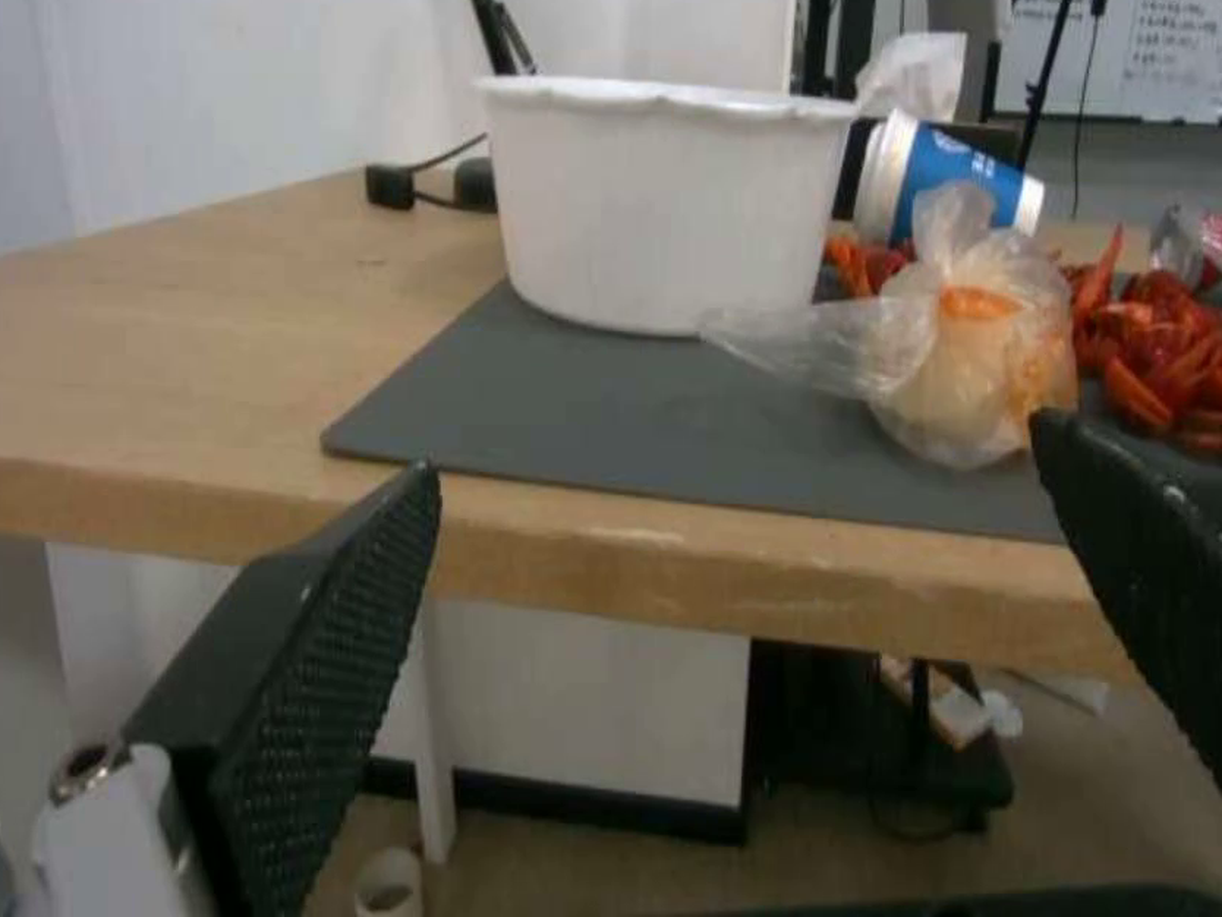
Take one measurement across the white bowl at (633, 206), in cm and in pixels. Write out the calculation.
Actual size: about 17.8 cm
Endpoints: (499, 195), (826, 223)
Size in pixels = sqrt((826 - 499)^2 + (223 - 195)^2) = 328 px
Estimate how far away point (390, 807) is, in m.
1.14
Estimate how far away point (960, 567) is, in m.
0.22
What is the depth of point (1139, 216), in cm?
258.3
